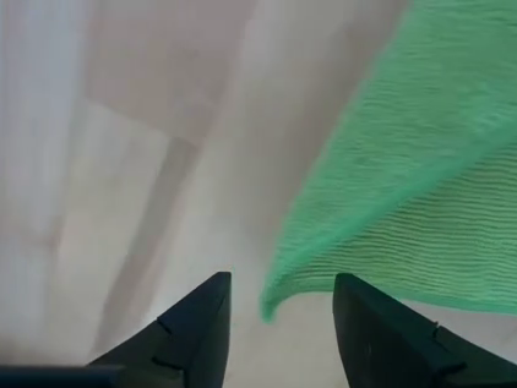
Q1. How far are the tips of the gripper jaws from the towel located at (467, 201), in mm? Leave out the unit.
A1. 71

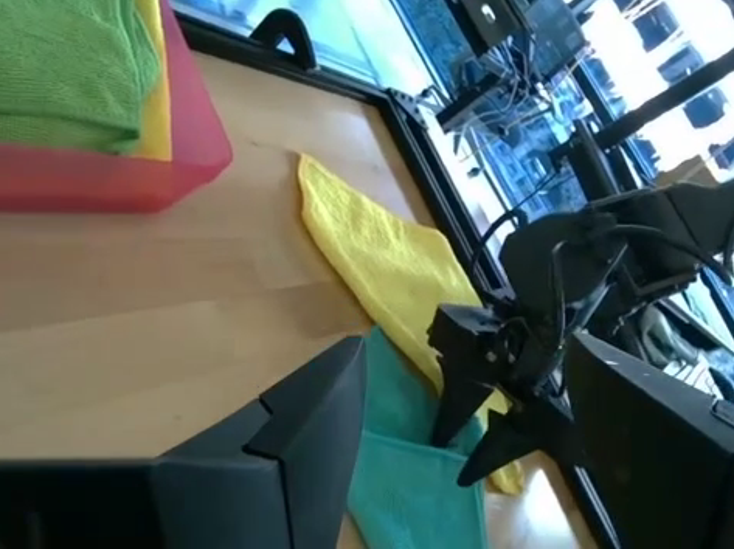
Q2. How far are the tips of the gripper jaws from the bright green towel located at (38, 67), in mm? Leave out the unit.
A2. 276

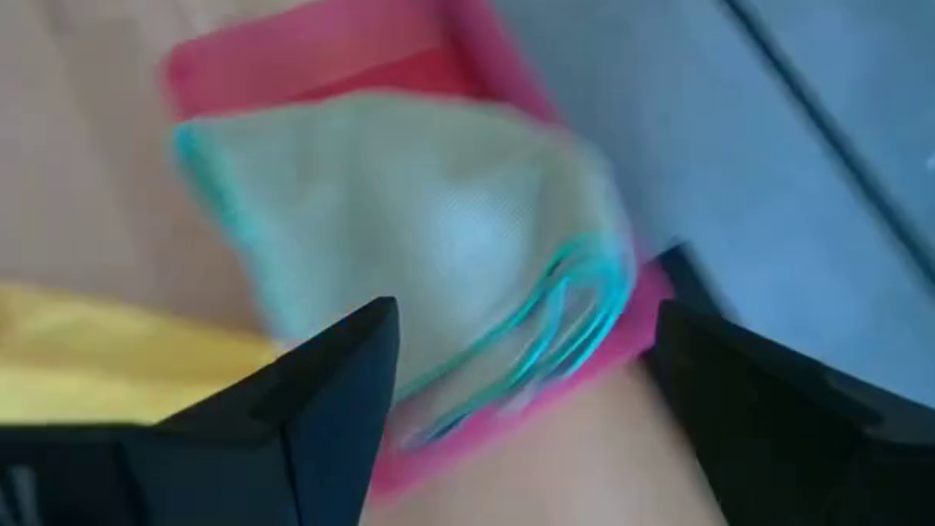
Q3. How far are the tips of the gripper jaws from the yellow towel located at (81, 359), in mm? Leave out the unit.
A3. 280

